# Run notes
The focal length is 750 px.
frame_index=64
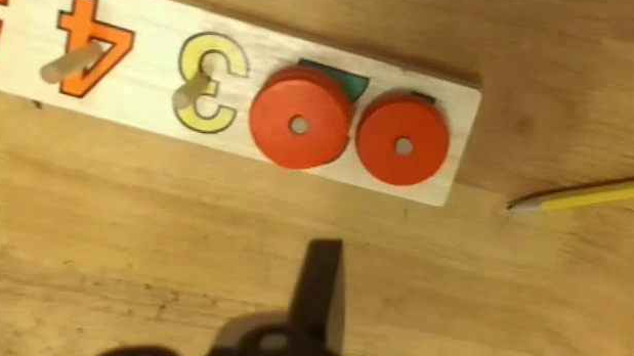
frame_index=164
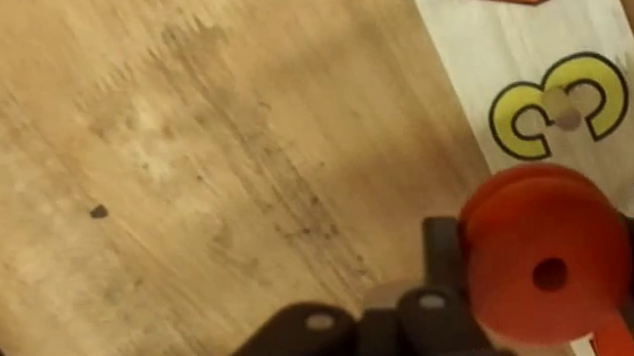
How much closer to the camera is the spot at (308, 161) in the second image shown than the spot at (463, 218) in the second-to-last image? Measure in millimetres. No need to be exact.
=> 73mm.
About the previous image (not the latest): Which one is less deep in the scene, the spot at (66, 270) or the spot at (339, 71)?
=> The spot at (339, 71).
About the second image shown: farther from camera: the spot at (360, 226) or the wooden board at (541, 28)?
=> The spot at (360, 226).
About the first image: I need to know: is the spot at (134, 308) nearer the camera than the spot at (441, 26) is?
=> No.
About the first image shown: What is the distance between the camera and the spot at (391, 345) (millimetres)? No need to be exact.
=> 352mm.
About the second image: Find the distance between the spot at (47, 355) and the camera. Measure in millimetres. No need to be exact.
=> 296mm.
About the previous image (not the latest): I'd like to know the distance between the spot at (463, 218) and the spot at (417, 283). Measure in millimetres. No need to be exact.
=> 38mm.
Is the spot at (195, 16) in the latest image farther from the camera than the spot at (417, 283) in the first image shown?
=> No.
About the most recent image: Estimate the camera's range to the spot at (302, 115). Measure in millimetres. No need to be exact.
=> 245mm.
